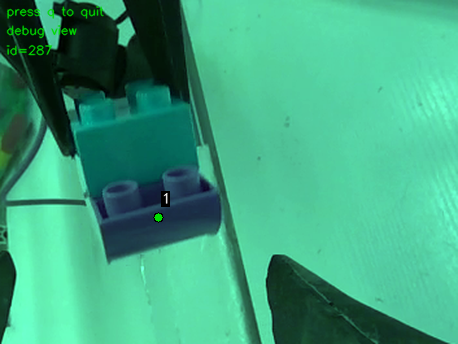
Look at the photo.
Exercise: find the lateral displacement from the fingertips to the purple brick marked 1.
Right: 0.2in.
